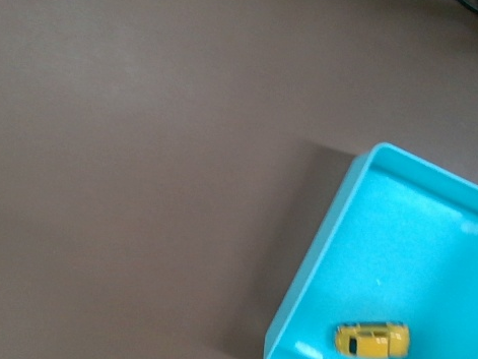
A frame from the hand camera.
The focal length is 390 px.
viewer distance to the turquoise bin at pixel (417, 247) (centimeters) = 55.6
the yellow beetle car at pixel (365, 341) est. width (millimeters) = 49
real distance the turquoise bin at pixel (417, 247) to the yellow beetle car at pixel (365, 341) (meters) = 0.152
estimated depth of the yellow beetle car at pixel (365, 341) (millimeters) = 542
